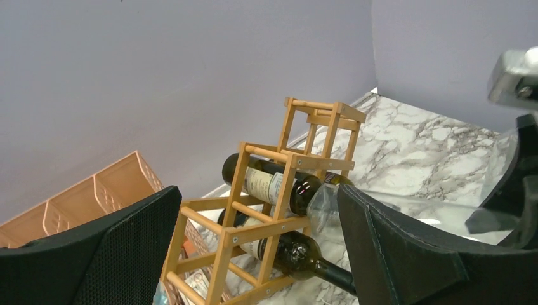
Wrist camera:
### How far off are the gripper fingertips from the dark bottle near <264, 176>?
A. 336 mm B. 531 mm C. 213 mm
A. 336 mm

### From this vantage point, how far off is the wooden wine rack near <337, 115>?
A. 3463 mm B. 947 mm C. 495 mm D. 1811 mm
C. 495 mm

### Camera view: the wooden wine rack near <337, 115> left or right of the gripper?
A. right B. left
A. right

